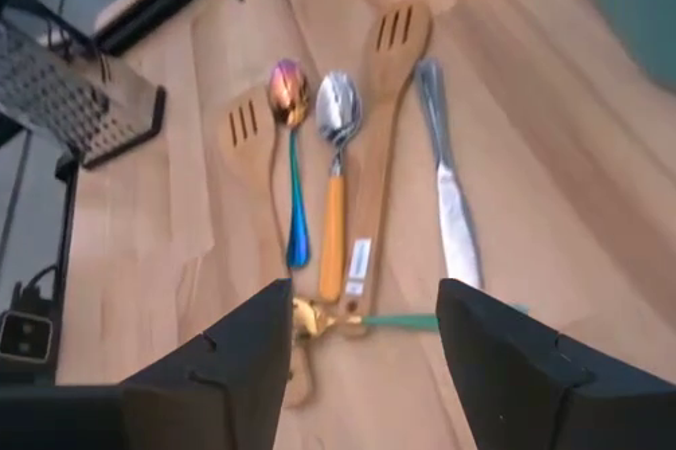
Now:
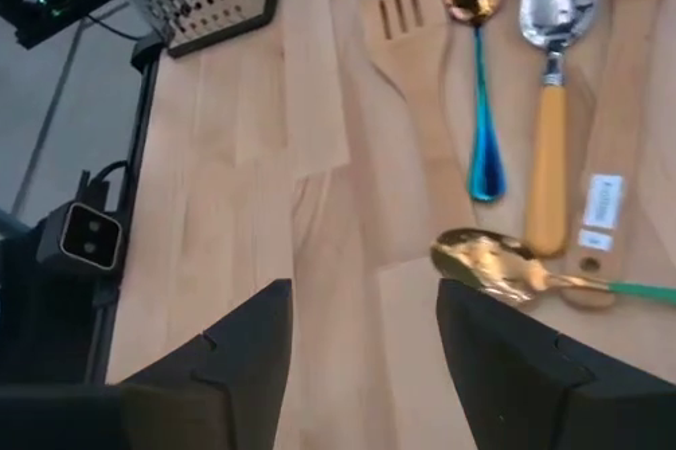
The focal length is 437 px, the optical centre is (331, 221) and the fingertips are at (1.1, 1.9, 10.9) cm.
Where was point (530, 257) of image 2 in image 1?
[315, 307]
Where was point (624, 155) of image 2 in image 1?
[372, 223]
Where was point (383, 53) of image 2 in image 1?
[232, 155]
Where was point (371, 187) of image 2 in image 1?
[227, 265]
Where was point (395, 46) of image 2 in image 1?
[239, 149]
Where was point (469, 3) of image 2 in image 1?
[287, 111]
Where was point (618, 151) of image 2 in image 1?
[369, 220]
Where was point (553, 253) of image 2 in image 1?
[334, 300]
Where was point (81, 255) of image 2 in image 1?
[18, 355]
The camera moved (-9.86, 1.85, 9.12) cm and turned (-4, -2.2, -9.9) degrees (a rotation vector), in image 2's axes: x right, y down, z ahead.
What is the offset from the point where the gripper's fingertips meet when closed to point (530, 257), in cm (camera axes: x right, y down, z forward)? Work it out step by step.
Same point in image 1: (315, 307)
Lens distortion: small
With the camera's turn undone = (315, 307) rotated by (4, 2.2, 9.9) degrees = (320, 273)
Shift in x = 320 - 530 = -210 px
Pixels from centre = 320 - 331 = -11 px
Depth = (focal length * move right - pixels from centre * move ahead) / shift = (437 * (-9.86) - (-11) * 9.12) / (-210) = (-4308.82 - (-100.32)) / (-210) = -4208.5 / (-210) = 20.0 cm
Right of the camera = (x - centre x) * depth / focal length = (530 - 331) * 20.0 / 437 = 9.1 cm
Down from the camera = (y - centre y) * depth / focal length = (257 - 221) * 20.0 / 437 = 1.6 cm
Offset = (right, down, depth) - fingertips = (9.1, 1.6, 20.0) - (1.1, 1.9, 10.9) = (8.0, -0.3, 9.1) cm
Between the fingers? no
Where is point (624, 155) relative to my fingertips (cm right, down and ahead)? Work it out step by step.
Same point in image 1: (372, 223)
Lens distortion: small
With the camera's turn undone = (372, 223) rotated by (4, 2.2, 9.9) degrees = (391, 201)
Shift in x = 391 - 624 = -233 px
Pixels from centre = 391 - 331 = 60 px
Depth = (focal length * move right - pixels from centre * move ahead) / shift = (437 * (-9.86) - 60 * 9.12) / (-233) = (-4308.82 - 547.2) / (-233) = -4856.02 / (-233) = 20.8 cm
Right of the camera: about 14.1 cm
Down from the camera: about -3.2 cm
Offset = (right, down, depth) - fingertips = (14.1, -3.2, 20.8) - (1.1, 1.9, 10.9) = (13.0, -5.1, 9.9) cm
Between the fingers? no
